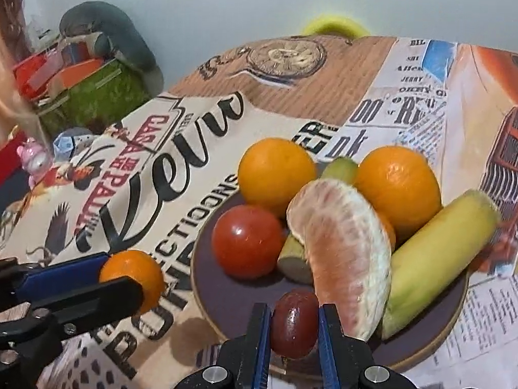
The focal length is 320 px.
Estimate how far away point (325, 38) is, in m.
0.49
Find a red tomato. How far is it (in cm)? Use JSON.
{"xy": [249, 240], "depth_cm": 19.4}
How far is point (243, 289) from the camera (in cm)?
21.2
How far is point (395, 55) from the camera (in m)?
0.43
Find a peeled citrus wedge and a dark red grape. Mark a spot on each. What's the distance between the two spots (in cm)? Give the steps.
Peeled citrus wedge: pixel (346, 247), depth ≈ 15.9 cm
Dark red grape: pixel (295, 324), depth ≈ 11.3 cm
Offset in the image plane ≈ 3.8 cm
Depth offset = 15.9 − 11.3 = 4.6 cm
Total distance = √(offset in the image plane² + depth offset²) = √(3.8² + 4.6²) = 6.0 cm
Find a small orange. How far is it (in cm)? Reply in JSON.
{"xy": [142, 275], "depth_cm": 13.5}
